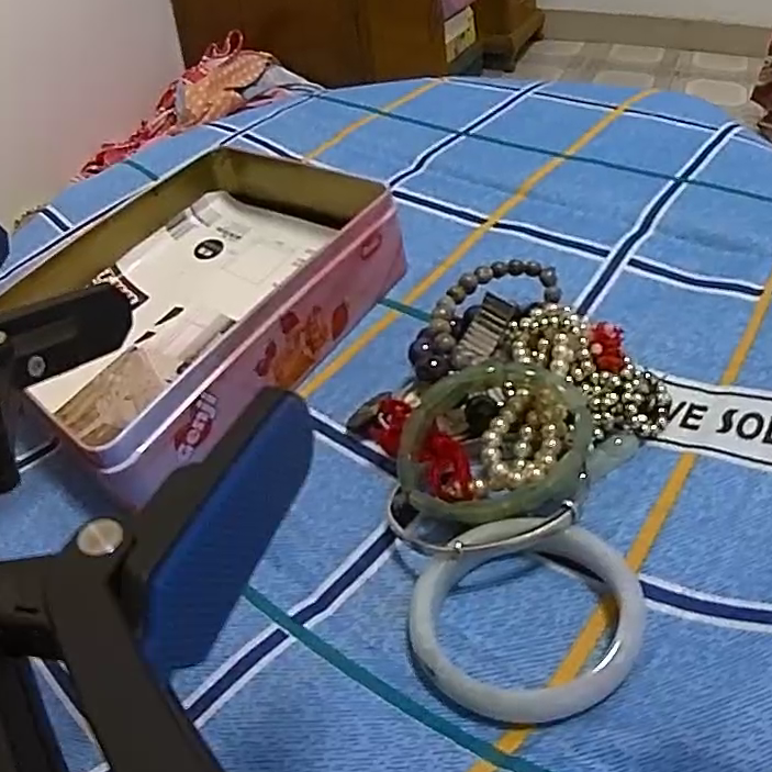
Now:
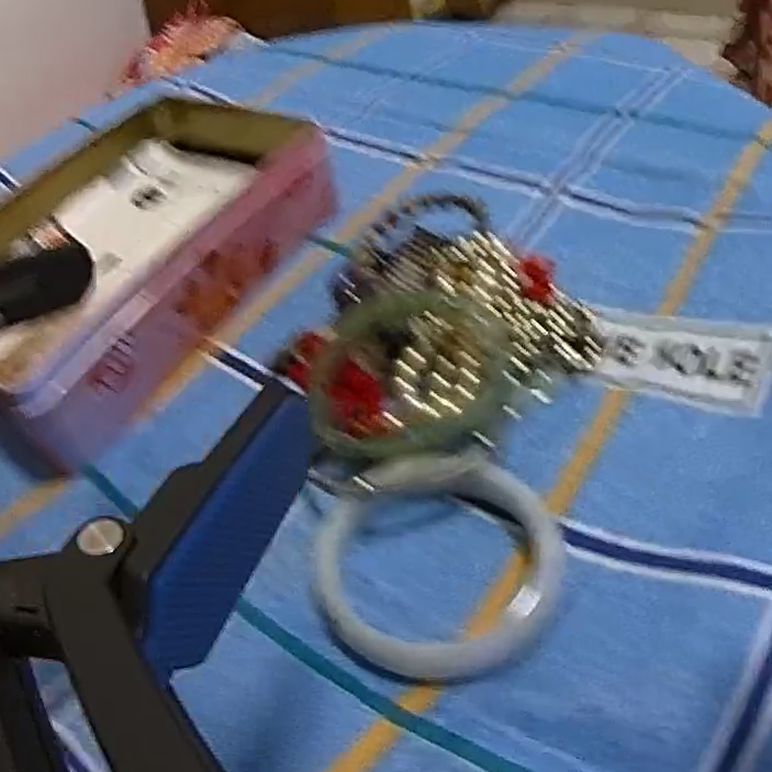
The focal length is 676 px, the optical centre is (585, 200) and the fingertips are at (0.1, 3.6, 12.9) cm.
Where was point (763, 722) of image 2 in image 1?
out of view
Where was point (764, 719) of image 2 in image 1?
out of view
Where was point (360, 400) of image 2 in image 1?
[447, 465]
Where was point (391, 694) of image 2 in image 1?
[487, 737]
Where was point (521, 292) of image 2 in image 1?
[593, 361]
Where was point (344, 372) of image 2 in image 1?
[430, 438]
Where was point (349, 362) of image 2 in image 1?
[435, 429]
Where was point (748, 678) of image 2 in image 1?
out of view
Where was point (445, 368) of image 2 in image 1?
[526, 434]
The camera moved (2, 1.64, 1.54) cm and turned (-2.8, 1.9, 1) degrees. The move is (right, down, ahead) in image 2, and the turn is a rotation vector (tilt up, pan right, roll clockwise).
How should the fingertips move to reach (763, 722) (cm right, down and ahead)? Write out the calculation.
Match in image 1: out of view, so can't triangulate
Depth ≈ 12.0 cm
Right of the camera ≈ 4.2 cm
Down from the camera ≈ 12.3 cm
From the fingertips = (right, down, depth) - fingertips = (4.2, 12.3, 12.0) - (0.1, 3.6, 12.9) = (4.1, 8.7, -0.9) cm
Is that point where the fingertips would close? no
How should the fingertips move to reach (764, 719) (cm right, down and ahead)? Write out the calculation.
Match in image 1: out of view, so can't triangulate
Depth ≈ 12.0 cm
Right of the camera ≈ 4.2 cm
Down from the camera ≈ 12.2 cm
From the fingertips = (right, down, depth) - fingertips = (4.2, 12.2, 12.0) - (0.1, 3.6, 12.9) = (4.1, 8.6, -0.9) cm
Is that point where the fingertips would close? no
